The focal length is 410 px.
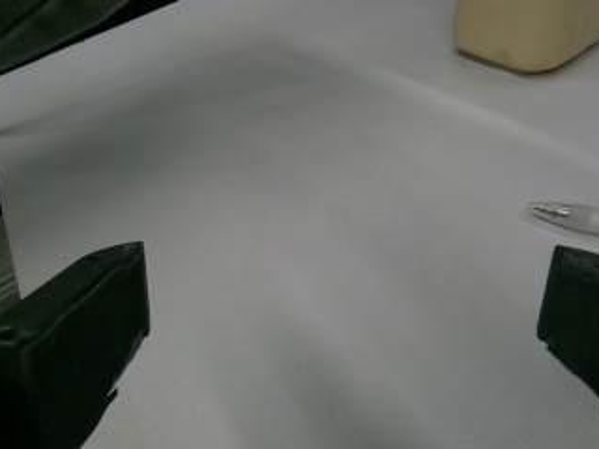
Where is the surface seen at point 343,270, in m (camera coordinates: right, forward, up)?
(0.020, 0.189, -0.021)

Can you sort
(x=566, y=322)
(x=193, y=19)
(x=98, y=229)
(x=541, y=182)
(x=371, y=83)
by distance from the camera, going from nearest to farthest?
(x=566, y=322), (x=541, y=182), (x=98, y=229), (x=371, y=83), (x=193, y=19)

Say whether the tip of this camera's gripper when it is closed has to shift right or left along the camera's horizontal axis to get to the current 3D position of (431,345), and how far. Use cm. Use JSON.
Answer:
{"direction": "right", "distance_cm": 4.2}

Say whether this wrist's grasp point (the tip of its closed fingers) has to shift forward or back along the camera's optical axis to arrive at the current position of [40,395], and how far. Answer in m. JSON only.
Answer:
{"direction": "back", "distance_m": 0.059}

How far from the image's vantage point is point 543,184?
7.68 inches

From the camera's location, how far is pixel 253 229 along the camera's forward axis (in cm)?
22.0

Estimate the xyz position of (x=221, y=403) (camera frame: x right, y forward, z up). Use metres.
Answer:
(-0.031, 0.162, -0.071)

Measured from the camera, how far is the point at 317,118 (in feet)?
0.891

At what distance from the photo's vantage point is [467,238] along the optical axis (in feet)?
0.608

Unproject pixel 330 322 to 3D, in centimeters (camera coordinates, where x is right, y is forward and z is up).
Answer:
(1.3, 17.4, -4.2)

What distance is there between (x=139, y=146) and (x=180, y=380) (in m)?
0.191

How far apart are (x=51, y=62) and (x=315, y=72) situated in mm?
338

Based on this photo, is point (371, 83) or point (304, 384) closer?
point (304, 384)

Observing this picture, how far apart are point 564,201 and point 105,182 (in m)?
0.274

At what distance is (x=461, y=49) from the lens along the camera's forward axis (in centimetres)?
28.4

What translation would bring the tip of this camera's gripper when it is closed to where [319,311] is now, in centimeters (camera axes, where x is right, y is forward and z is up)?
(0.0, 6.6, -3.0)

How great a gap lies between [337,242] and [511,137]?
113 millimetres

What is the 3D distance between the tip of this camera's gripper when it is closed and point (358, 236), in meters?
0.090

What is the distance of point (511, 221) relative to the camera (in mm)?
185

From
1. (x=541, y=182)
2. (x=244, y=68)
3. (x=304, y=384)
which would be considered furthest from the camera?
(x=244, y=68)

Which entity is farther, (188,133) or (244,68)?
(244,68)

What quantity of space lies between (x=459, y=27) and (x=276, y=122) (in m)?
0.139

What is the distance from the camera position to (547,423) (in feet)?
0.434

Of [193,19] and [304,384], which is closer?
[304,384]

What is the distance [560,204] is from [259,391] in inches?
6.08

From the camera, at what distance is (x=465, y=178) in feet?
0.685

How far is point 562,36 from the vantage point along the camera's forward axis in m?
0.233
